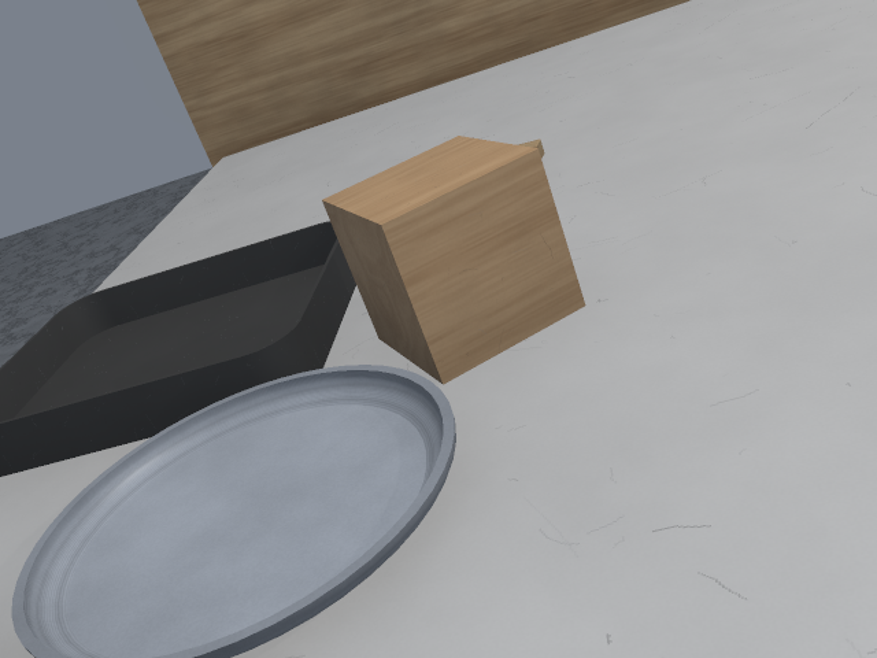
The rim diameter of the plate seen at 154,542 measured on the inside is 12 cm.
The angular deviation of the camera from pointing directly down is 66 deg.
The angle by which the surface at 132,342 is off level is 0 deg.
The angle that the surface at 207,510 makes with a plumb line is 90 deg.
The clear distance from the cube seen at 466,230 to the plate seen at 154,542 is 1 cm.
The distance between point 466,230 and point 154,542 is 13 cm.
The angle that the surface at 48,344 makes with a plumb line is 0 deg.
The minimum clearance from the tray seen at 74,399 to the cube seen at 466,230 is 2 cm.
